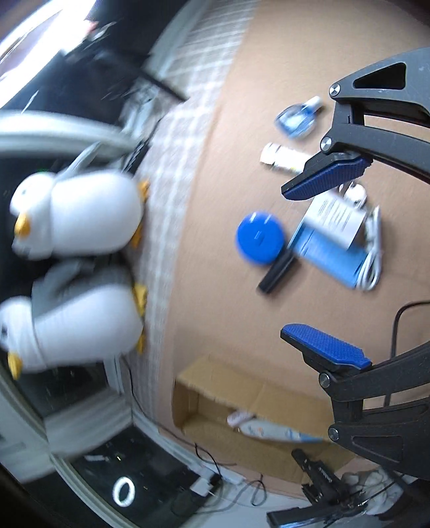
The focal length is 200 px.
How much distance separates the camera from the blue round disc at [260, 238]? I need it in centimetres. 19.7 cm
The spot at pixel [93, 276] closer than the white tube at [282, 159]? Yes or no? No
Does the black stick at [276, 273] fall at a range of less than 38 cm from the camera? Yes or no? Yes
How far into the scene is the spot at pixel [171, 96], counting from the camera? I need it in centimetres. 21.6 cm
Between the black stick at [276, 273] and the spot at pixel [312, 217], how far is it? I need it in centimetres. 6.6 cm
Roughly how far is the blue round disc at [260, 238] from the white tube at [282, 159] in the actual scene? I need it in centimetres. 8.3 cm
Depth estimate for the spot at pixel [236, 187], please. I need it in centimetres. 21.4 cm
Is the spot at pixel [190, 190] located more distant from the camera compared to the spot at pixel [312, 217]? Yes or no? Yes
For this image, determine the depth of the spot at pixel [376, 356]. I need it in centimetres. 16.4 cm
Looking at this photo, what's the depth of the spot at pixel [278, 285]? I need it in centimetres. 21.0 cm
